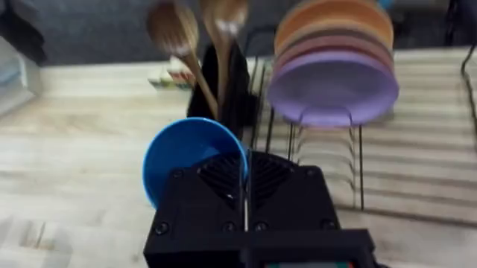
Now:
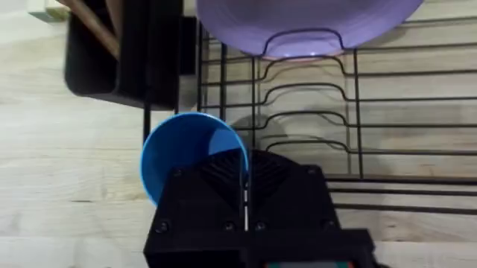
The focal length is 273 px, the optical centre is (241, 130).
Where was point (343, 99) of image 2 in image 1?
[350, 154]
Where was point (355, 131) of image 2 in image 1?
[358, 176]
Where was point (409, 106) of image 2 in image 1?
[397, 164]
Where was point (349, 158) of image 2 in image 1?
[354, 195]
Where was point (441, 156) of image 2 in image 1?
[421, 201]
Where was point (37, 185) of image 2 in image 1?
[123, 192]
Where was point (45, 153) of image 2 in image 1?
[135, 170]
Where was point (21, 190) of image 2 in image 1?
[111, 194]
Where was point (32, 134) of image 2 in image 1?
[128, 156]
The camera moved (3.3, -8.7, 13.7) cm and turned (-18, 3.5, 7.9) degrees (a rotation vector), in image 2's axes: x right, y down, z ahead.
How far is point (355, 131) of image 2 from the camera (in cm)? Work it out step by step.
Match in image 1: (358, 176)
Lens distortion: small
Without the rotation = (358, 176) rotated by (18, -3.5, -7.9) degrees = (338, 75)
Parallax in y = 75 - 131 = -56 px
Pixels from centre = 75 - 130 = -55 px
Depth = (focal length * move down - pixels from centre * move ahead) / parallax = (273 * (-8.7) - (-55) * 13.7) / (-56) = (-2375.1 - (-753.5)) / (-56) = -1621.6 / (-56) = 29.0 cm
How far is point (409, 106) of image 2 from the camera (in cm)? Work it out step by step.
Match in image 1: (397, 164)
Lens distortion: small
Without the rotation = (397, 164) rotated by (18, -3.5, -7.9) degrees = (376, 57)
Parallax in y = 57 - 106 = -49 px
Pixels from centre = 57 - 130 = -73 px
Depth = (focal length * move down - pixels from centre * move ahead) / parallax = (273 * (-8.7) - (-73) * 13.7) / (-49) = (-2375.1 - (-1000.1)) / (-49) = -1375 / (-49) = 28.1 cm
